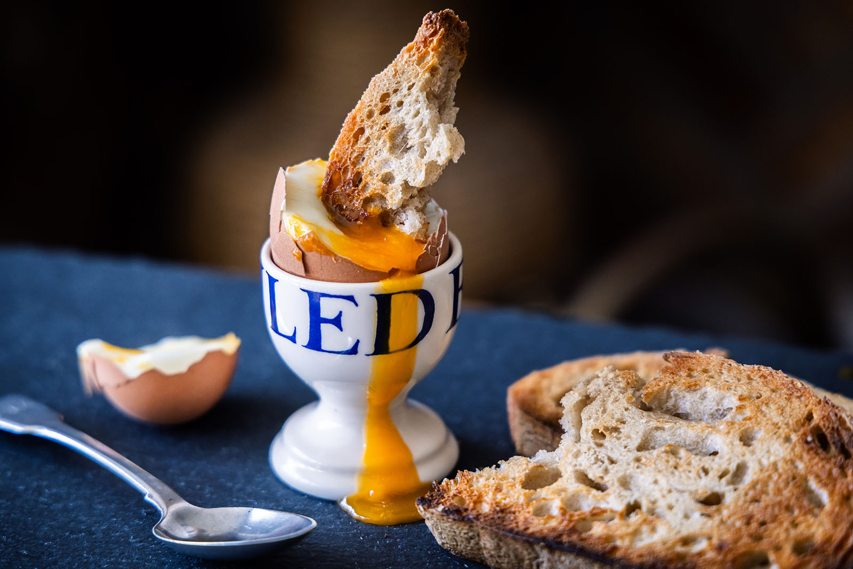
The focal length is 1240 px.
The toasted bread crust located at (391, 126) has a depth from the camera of 306 mm.
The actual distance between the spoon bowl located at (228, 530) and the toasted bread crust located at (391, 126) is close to 106 mm.
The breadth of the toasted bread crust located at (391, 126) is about 28 mm.
